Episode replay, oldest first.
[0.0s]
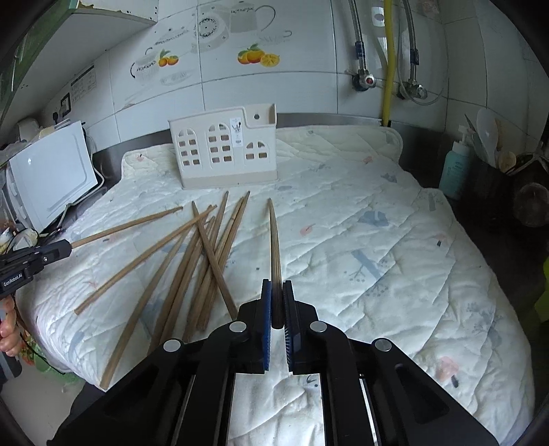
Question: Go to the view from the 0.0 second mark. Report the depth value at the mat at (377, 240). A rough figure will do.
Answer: 22 cm, roughly.

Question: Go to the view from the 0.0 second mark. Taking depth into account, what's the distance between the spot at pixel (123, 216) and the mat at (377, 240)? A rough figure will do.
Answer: roughly 41 cm

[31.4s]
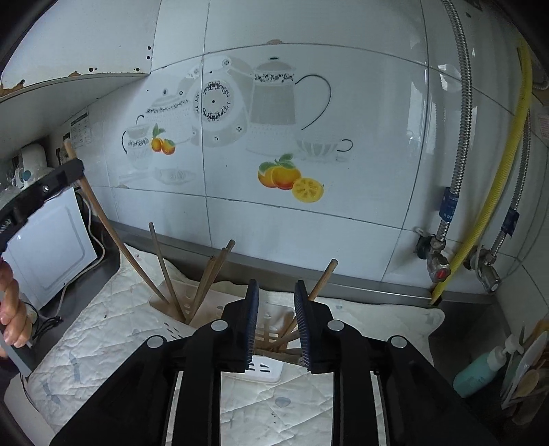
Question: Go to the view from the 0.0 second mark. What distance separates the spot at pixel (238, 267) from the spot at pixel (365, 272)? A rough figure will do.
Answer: About 13 cm apart.

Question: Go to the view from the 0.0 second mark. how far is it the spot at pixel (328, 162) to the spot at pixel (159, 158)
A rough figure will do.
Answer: Around 45 cm.

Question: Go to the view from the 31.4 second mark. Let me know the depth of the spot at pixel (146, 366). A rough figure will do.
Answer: 5 cm from the camera.

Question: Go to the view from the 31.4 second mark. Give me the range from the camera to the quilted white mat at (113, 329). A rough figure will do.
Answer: The quilted white mat at (113, 329) sits about 32 cm away.

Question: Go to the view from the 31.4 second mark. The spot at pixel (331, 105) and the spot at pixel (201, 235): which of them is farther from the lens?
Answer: The spot at pixel (201, 235) is farther.

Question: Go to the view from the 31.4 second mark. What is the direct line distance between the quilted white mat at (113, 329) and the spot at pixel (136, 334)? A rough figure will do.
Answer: That's roughly 6 cm.

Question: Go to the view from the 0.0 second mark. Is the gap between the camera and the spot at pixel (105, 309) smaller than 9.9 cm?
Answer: No.

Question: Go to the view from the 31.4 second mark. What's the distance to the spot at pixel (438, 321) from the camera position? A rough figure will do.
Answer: Approximately 29 cm.

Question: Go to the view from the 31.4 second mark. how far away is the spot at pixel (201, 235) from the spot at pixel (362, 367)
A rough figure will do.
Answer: roughly 39 cm

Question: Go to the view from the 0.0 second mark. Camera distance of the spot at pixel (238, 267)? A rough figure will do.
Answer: Approximately 21 cm.

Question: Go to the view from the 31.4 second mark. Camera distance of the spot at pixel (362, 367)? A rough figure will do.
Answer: I'd say 5 cm.

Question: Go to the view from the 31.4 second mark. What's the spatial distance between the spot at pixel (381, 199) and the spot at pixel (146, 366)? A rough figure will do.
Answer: 31 cm or so.

